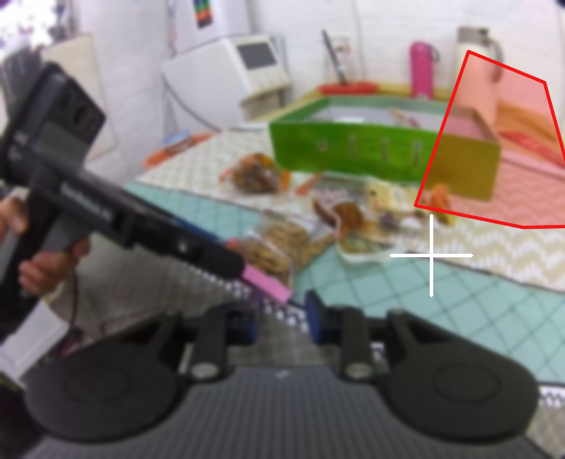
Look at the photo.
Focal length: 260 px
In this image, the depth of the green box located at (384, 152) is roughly 262 mm.
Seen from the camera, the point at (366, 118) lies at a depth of 436 mm.
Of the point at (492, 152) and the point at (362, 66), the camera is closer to the point at (492, 152).
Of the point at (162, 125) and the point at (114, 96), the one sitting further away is the point at (162, 125).
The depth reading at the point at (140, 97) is 892 mm.
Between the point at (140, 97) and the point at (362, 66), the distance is 880 mm.
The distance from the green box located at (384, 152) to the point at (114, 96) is 1053 mm.
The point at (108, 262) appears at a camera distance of 245 mm.
